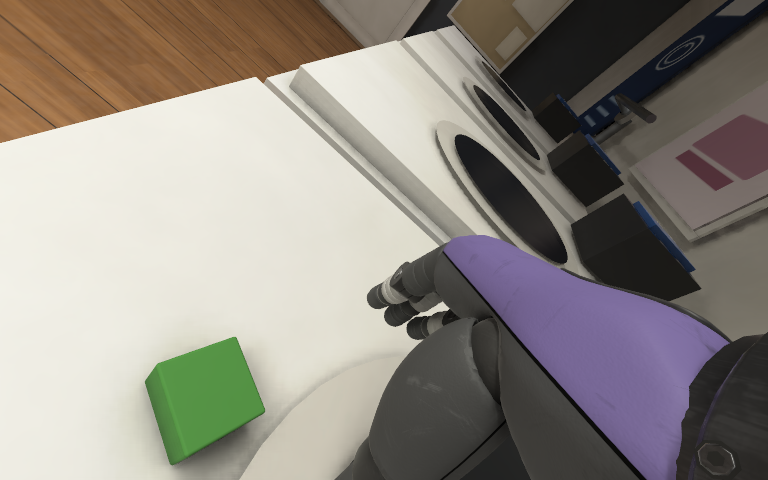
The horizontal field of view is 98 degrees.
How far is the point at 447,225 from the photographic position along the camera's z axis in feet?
2.302

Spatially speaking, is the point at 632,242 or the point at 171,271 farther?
the point at 632,242

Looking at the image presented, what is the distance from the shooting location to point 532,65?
11.956 feet

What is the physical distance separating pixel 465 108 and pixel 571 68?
3.093 metres

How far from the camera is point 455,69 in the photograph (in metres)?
1.605

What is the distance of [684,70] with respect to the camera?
2.324 meters

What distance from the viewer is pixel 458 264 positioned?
0.110 m

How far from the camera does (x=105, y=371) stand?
209 millimetres

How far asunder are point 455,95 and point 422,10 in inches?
111.34

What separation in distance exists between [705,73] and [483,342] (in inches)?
120.74

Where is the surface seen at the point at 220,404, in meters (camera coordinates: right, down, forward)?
(-0.102, 0.102, 0.207)

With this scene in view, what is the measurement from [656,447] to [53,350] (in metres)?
0.284

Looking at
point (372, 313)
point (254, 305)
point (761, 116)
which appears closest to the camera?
point (254, 305)

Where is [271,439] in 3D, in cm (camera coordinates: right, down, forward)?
(-7.9, 14.0, 23.3)

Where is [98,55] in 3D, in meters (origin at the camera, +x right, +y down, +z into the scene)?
(-1.238, -0.800, 1.439)

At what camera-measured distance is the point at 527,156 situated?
1475 millimetres

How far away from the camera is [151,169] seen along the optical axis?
304 millimetres

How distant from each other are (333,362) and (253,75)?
2.271 metres

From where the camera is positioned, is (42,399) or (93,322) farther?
(93,322)

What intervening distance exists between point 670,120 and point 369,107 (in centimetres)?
231.2

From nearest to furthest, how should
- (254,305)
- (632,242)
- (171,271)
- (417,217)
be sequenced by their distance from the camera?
(171,271) < (254,305) < (417,217) < (632,242)

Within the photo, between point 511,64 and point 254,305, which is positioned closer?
point 254,305

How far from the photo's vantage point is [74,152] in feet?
0.882
